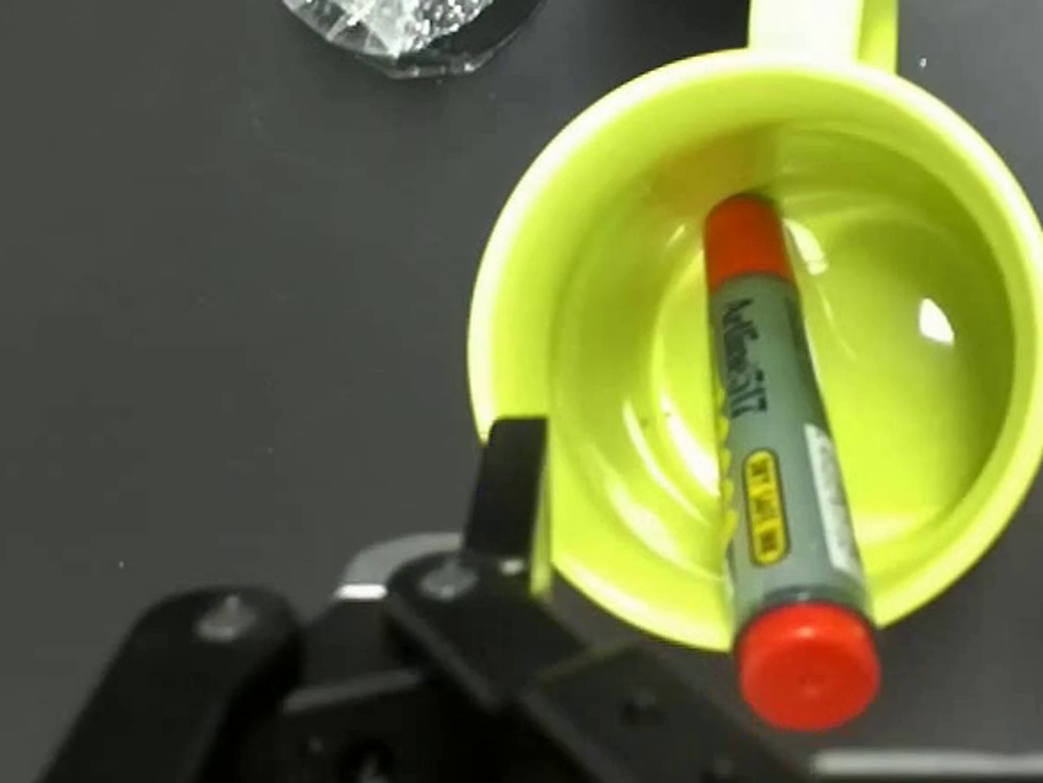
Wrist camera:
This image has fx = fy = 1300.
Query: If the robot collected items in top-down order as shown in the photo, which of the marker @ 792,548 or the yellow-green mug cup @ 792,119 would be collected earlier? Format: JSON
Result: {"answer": "the yellow-green mug cup"}
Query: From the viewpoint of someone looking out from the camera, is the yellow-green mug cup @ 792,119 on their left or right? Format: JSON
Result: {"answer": "right"}
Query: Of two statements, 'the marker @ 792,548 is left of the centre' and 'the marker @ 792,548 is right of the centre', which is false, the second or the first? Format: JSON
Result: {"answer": "the first"}
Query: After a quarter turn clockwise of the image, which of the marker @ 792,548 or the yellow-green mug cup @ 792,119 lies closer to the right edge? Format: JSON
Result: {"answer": "the yellow-green mug cup"}
